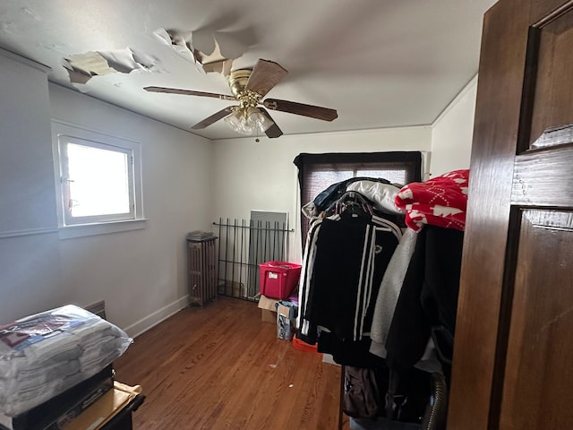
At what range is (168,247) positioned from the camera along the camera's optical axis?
288 cm

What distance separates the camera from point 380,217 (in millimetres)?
1158

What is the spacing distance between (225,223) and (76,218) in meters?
1.84

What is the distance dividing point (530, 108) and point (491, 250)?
11.5 inches

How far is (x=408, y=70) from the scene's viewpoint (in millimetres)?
1492

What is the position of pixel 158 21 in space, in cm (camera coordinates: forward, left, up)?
(108, 59, 89)

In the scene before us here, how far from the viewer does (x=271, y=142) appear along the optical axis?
325cm

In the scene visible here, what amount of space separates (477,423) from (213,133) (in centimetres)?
338

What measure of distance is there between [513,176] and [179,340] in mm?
2847

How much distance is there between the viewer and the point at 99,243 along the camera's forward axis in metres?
2.13

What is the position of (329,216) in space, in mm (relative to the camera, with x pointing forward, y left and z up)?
(1289, -238, -7)

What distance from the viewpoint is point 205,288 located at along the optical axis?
3.17 metres

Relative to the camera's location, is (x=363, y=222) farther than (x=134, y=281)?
No

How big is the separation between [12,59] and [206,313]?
9.10ft

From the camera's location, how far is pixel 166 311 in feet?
9.36

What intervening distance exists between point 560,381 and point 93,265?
2751mm

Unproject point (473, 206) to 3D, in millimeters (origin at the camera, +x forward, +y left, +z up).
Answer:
(583, -463, 21)

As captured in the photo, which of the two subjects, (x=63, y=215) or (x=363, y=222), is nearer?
(x=363, y=222)

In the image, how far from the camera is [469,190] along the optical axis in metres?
0.59

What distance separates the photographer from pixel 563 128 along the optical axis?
1.30 feet

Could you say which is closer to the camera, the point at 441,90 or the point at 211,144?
the point at 441,90

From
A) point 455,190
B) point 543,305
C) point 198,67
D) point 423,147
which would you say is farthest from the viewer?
point 423,147

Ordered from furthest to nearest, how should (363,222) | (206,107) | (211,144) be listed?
1. (211,144)
2. (206,107)
3. (363,222)
